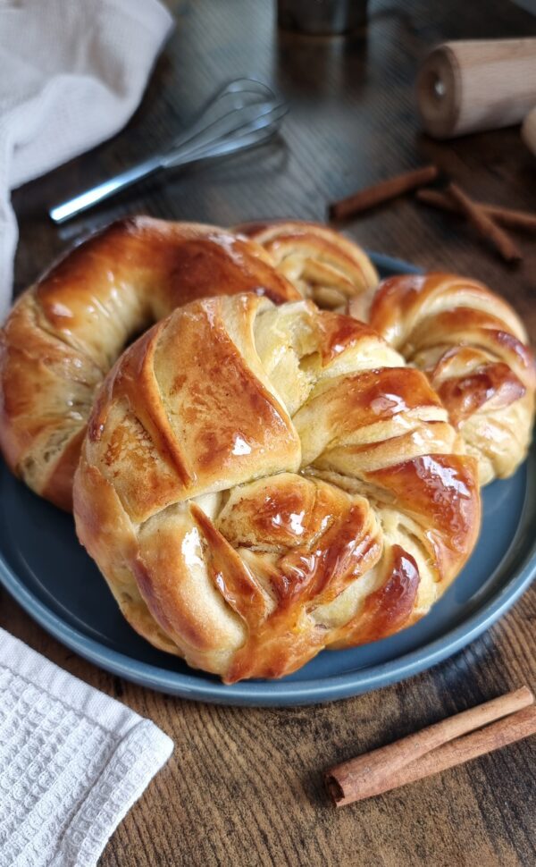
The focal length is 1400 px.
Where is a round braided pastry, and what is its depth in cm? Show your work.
Position in the image: (271, 487)
Opposite edges: (85, 441), (474, 537)
Span in the image = sqrt((474 - 85)^2 + (537 - 441)^2) = 401 px
Actual span: about 14.3 cm
Depth = focal length * actual span / span in the image = 1400 * 14.3 / 401 = 49.9 cm
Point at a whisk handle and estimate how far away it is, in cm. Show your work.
Position in the image: (104, 189)
Opposite edges: (52, 218), (161, 159)
Span in the image = sqrt((161 - 52)^2 + (218 - 159)^2) = 124 px
Actual span: about 6.2 cm
Depth = focal length * actual span / span in the image = 1400 * 6.2 / 124 = 70.0 cm
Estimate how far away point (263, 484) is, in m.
0.497
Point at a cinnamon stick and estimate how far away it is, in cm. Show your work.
Position in the image: (382, 192)
Opposite edges: (330, 214), (438, 170)
Span in the image = sqrt((438 - 330)^2 + (214 - 170)^2) = 117 px
Actual span: about 5.9 cm
Depth = focal length * actual span / span in the image = 1400 * 5.9 / 117 = 70.6 cm
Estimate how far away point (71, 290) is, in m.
0.568
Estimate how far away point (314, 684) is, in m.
0.511
